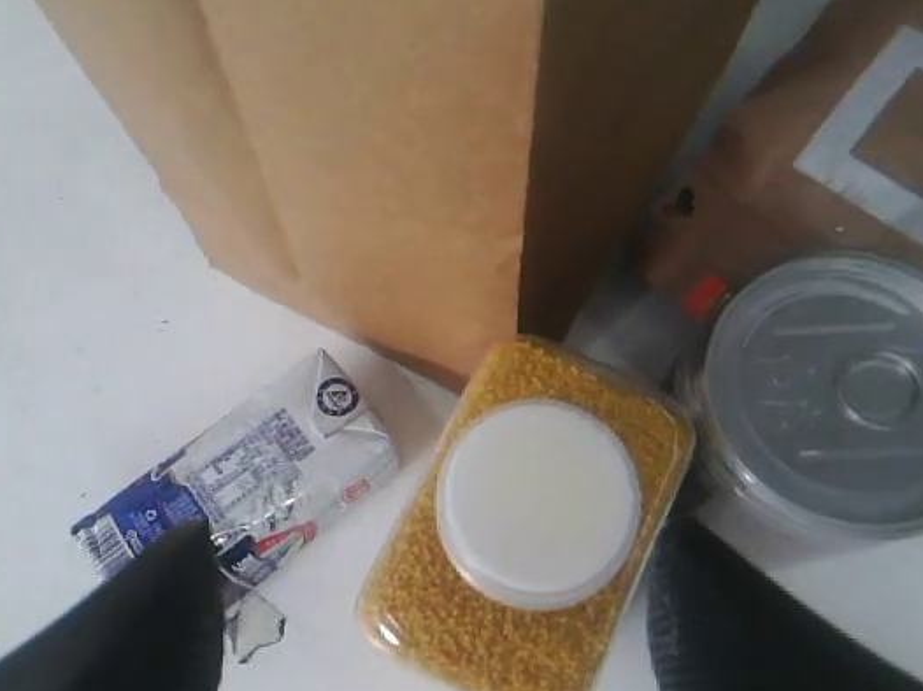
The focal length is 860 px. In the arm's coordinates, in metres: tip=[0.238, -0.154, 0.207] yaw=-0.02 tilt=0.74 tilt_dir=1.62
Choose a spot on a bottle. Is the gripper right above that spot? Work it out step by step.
Bottle: pixel (529, 530)
Going straight down, the gripper lands at: (453, 622)
Error right in the picture ≈ 0.015 m
Error up in the picture ≈ 0.014 m
Picture right, in the arm's axes = (cos(yaw), sin(yaw)) = (cos(-0.02), sin(-0.02)) = (1.000, -0.020)
Picture up, in the arm's axes = (-sin(yaw), cos(yaw)) = (0.020, 1.000)
Move = error right × picture right + error up × picture up = 0.015 × (1.000, -0.020) + 0.014 × (0.020, 1.000) = (0.015, 0.014) m
Target = tip + move = (0.238, -0.154) + (0.015, 0.014) = (0.253, -0.140) m
Distance to move = √(0.015² + 0.014²) = 0.021 m
Lined up (within 0.02 m)? 0.021 ≥ 0.02, so no
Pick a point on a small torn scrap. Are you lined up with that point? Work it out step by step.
Small torn scrap: pixel (255, 619)
Going straight down, the gripper lands at: (453, 622)
Error right in the picture ≈ -0.077 m
Error up in the picture ≈ 0.011 m
Picture right, in the arm's axes = (cos(yaw), sin(yaw)) = (cos(-0.02), sin(-0.02)) = (1.000, -0.020)
Picture up, in the arm's axes = (-sin(yaw), cos(yaw)) = (0.020, 1.000)
Move = error right × picture right + error up × picture up = -0.077 × (1.000, -0.020) + 0.011 × (0.020, 1.000) = (-0.077, 0.013) m
Target = tip + move = (0.238, -0.154) + (-0.077, 0.013) = (0.161, -0.141) m
Distance to move = √((-0.077)² + 0.013²) = 0.078 m
Lined up (within 0.02 m)? 0.078 ≥ 0.02, so no
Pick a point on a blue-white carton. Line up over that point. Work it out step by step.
Blue-white carton: pixel (244, 477)
Going straight down, the gripper lands at: (453, 622)
Error right in the picture ≈ -0.071 m
Error up in the picture ≈ 0.052 m
Picture right, in the arm's axes = (cos(yaw), sin(yaw)) = (cos(-0.02), sin(-0.02)) = (1.000, -0.020)
Picture up, in the arm's axes = (-sin(yaw), cos(yaw)) = (0.020, 1.000)
Move = error right × picture right + error up × picture up = -0.071 × (1.000, -0.020) + 0.052 × (0.020, 1.000) = (-0.070, 0.053) m
Target = tip + move = (0.238, -0.154) + (-0.070, 0.053) = (0.168, -0.101) m
Distance to move = √((-0.070)² + 0.053²) = 0.088 m
Lined up before moving (within 0.02 m)? 0.088 ≥ 0.02, so no
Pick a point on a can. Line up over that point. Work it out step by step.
Can: pixel (841, 398)
Going straight down, the gripper lands at: (453, 622)
Error right in the picture ≈ 0.096 m
Error up in the picture ≈ 0.055 m
Picture right, in the arm's axes = (cos(yaw), sin(yaw)) = (cos(-0.02), sin(-0.02)) = (1.000, -0.020)
Picture up, in the arm's axes = (-sin(yaw), cos(yaw)) = (0.020, 1.000)
Move = error right × picture right + error up × picture up = 0.096 × (1.000, -0.020) + 0.055 × (0.020, 1.000) = (0.097, 0.053) m
Target = tip + move = (0.238, -0.154) + (0.097, 0.053) = (0.335, -0.101) m
Distance to move = √(0.097² + 0.053²) = 0.111 m
Lined up before moving (within 0.02 m)? 0.111 ≥ 0.02, so no
